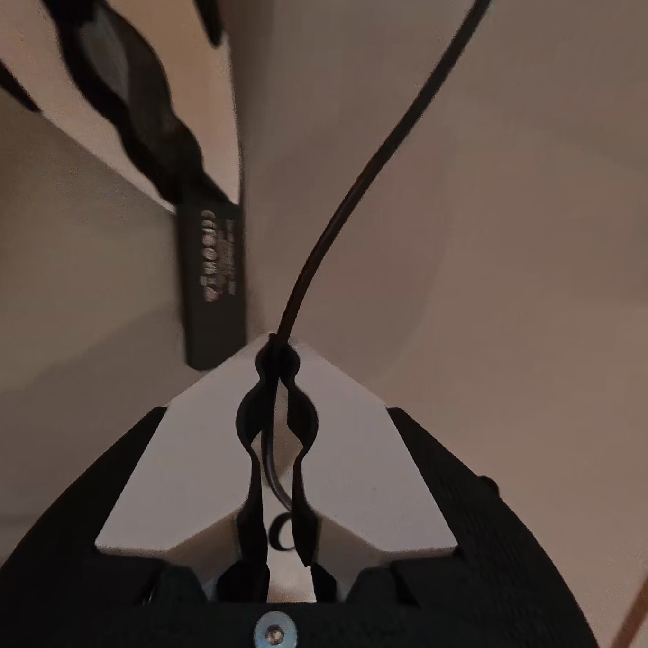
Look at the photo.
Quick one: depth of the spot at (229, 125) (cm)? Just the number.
15.2
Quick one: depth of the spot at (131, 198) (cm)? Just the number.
18.6
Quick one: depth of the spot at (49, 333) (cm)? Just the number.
18.1
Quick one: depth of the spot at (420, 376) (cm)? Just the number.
24.1
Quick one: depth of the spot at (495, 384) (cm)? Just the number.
25.6
